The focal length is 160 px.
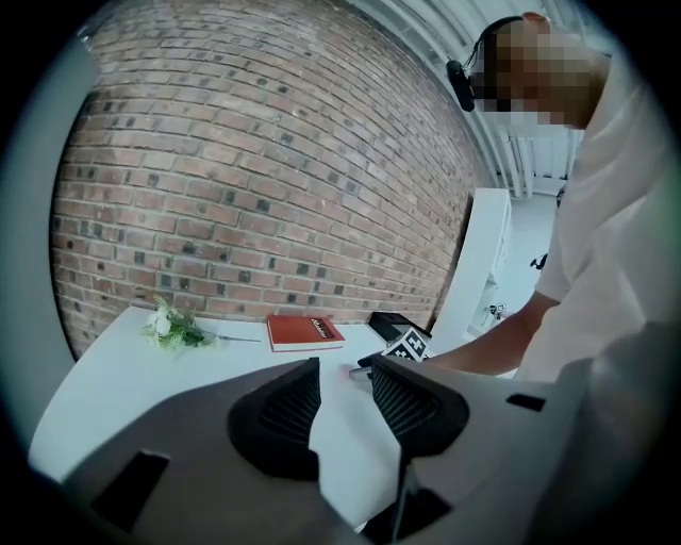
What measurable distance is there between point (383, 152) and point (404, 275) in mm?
637

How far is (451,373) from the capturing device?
0.062 m

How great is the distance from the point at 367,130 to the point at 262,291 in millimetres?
760

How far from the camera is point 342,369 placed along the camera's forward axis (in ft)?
1.467

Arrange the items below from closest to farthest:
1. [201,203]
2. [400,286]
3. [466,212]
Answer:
[201,203] → [400,286] → [466,212]

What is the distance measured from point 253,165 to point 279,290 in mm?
422

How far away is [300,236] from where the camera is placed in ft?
1.775

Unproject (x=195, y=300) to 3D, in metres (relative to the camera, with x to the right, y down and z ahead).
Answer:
(-0.482, 0.078, 0.416)

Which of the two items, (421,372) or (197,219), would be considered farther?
(197,219)

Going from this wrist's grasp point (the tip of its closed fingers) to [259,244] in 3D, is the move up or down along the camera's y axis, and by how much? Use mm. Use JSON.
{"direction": "up", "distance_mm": 159}

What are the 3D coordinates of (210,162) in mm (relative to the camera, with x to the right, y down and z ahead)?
(-384, -334, 328)

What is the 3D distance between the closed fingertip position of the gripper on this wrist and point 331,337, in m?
0.466

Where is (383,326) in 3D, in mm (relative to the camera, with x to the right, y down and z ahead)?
(197, 237, 739)

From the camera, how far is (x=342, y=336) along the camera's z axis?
0.567m

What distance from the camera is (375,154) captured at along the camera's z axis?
22.69 inches

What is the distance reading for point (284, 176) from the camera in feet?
1.481

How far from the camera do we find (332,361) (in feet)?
1.561

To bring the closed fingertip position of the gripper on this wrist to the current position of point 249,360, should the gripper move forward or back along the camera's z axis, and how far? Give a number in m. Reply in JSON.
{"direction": "forward", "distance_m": 0.255}

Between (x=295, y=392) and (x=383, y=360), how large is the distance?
0.182 ft

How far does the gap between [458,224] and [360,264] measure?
968 millimetres

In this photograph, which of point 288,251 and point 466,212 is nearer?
point 288,251

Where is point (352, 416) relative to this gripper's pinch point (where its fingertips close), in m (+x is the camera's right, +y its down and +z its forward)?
(0.015, 0.264, 0.186)

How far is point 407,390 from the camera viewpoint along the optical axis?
0.066 metres

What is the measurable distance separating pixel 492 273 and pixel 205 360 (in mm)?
1559

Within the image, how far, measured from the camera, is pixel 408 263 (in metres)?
0.873

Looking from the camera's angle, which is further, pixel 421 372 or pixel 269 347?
pixel 269 347

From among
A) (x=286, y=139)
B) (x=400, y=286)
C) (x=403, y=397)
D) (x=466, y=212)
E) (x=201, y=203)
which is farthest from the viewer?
(x=466, y=212)
